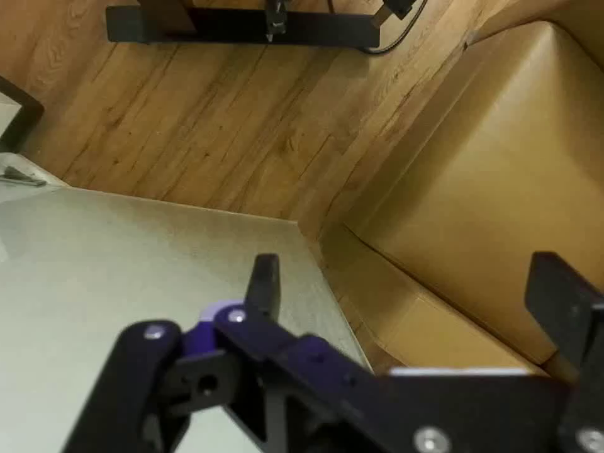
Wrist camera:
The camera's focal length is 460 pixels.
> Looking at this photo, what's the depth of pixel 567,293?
Roughly 5.2 inches.
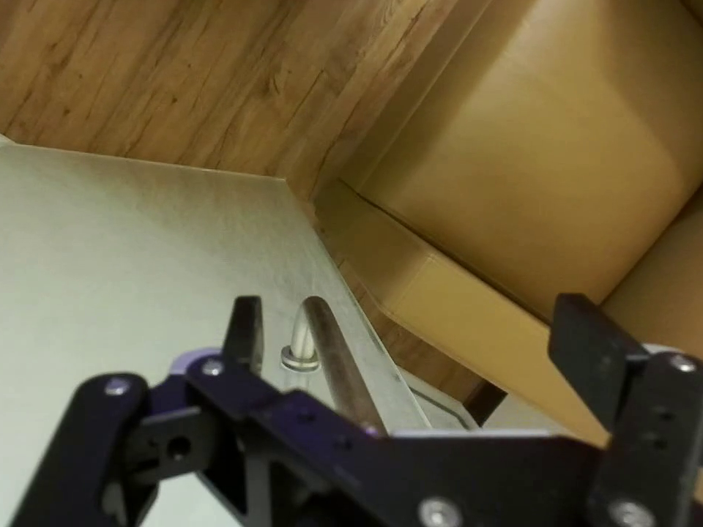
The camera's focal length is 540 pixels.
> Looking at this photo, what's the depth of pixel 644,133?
Roughly 36.9 inches.
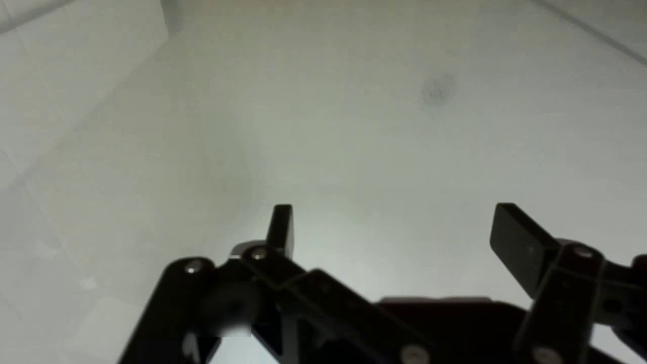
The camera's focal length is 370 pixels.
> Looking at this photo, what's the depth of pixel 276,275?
Roughly 4.1 inches.
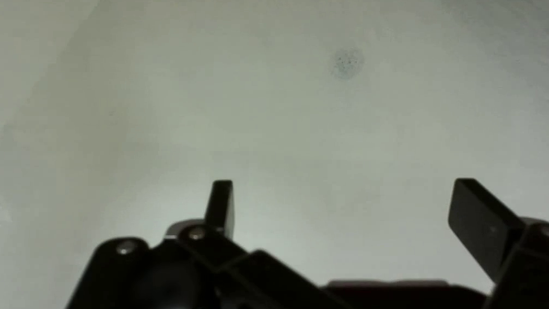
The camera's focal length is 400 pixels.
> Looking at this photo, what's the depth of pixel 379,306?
Roughly 3.6 inches.
